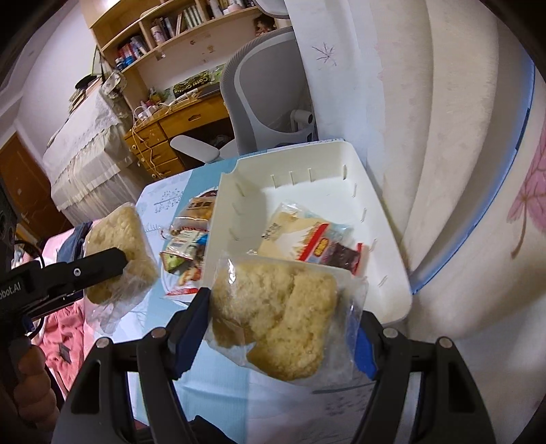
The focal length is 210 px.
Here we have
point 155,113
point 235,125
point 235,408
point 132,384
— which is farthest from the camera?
point 155,113

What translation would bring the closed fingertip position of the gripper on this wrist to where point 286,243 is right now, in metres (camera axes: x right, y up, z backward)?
(0.018, 0.025, -0.195)

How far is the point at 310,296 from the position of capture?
94 mm

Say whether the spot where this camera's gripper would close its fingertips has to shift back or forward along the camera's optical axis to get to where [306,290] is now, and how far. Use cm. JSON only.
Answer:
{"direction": "back", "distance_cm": 3.4}

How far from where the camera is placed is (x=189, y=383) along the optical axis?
0.25 m

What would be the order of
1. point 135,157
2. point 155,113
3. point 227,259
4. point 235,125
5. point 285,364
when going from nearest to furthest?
point 285,364 < point 227,259 < point 235,125 < point 155,113 < point 135,157

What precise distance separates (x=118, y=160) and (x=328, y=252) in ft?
5.33

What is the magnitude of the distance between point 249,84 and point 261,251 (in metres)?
0.39

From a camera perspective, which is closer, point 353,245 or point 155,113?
point 353,245

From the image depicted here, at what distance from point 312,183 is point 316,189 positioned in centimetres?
1.8

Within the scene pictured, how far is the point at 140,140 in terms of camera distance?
1112 millimetres

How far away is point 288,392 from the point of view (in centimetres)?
22.4

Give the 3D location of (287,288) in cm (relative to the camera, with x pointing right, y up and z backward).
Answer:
(0.7, -2.6, -9.8)

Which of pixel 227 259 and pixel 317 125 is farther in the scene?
pixel 317 125

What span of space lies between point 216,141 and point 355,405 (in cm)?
183.9

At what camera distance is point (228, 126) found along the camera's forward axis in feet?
3.65

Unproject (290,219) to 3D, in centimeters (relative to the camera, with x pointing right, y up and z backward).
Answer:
(2.8, 2.5, -34.2)

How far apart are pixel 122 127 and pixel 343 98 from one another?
1573 millimetres

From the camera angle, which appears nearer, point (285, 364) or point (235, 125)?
point (285, 364)

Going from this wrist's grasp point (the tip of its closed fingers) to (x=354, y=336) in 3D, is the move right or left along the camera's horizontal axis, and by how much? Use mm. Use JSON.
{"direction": "right", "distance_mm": 38}

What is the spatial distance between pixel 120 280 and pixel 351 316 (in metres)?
0.14

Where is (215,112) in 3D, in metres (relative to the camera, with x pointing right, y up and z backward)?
(-0.338, 0.704, -1.017)

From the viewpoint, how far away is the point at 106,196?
138.1 cm

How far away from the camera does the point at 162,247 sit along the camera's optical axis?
0.43 metres

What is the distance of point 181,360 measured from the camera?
6.7 cm

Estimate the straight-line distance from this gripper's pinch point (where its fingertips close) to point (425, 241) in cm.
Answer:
15.7

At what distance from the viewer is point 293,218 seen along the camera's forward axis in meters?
0.34
